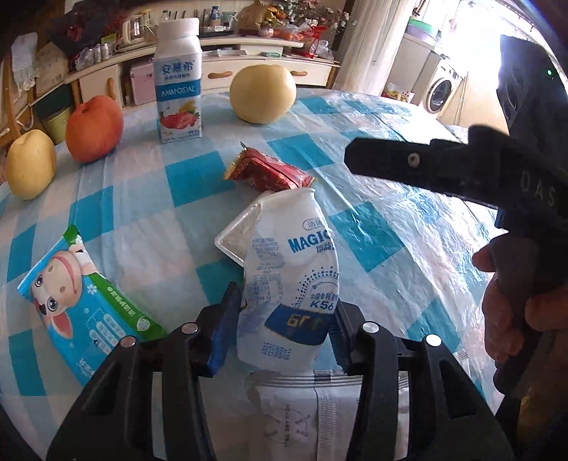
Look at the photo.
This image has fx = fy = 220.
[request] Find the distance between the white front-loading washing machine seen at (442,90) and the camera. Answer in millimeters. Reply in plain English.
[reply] The distance from the camera to the white front-loading washing machine seen at (442,90) is 1429 millimeters.
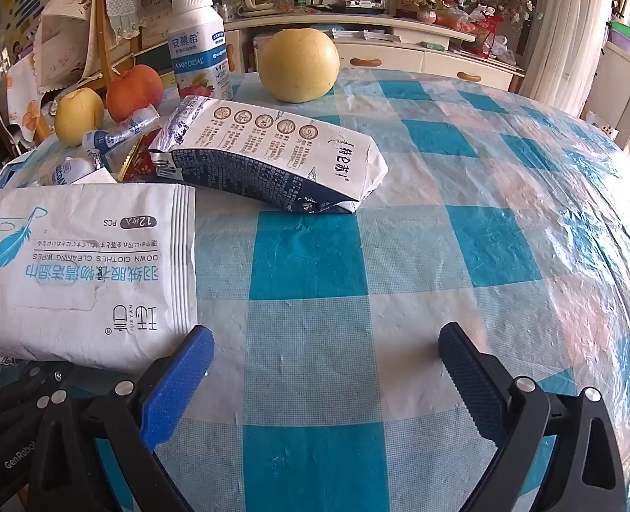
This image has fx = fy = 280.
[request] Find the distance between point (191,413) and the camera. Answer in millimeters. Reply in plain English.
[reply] The distance from the camera to point (191,413) is 92 millimeters.
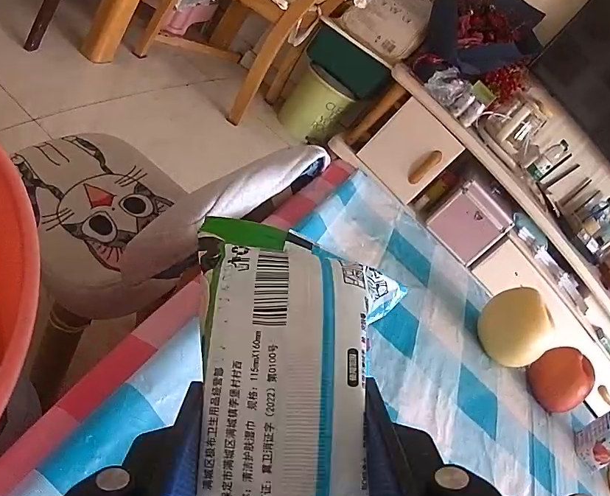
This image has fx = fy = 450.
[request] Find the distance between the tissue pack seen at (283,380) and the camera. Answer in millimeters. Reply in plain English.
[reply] The distance from the camera to the tissue pack seen at (283,380) is 112 millimeters.
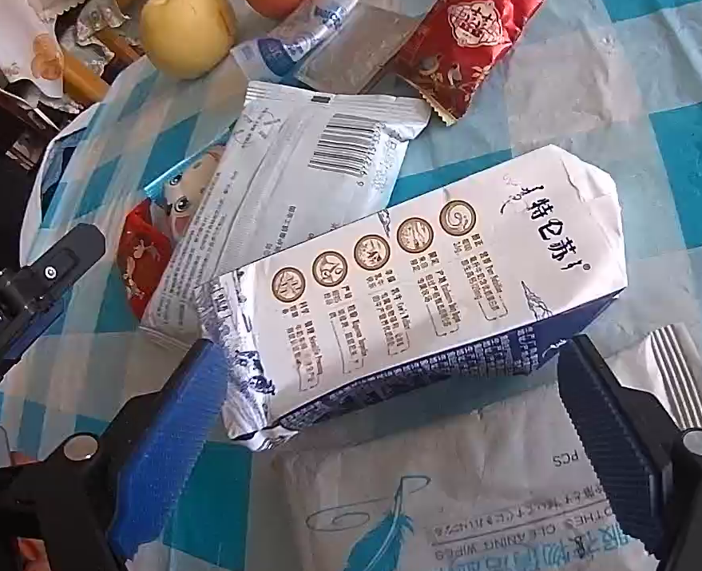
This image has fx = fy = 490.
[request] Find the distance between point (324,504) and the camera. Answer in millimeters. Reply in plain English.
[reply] The distance from the camera to point (324,504) is 146 millimeters.
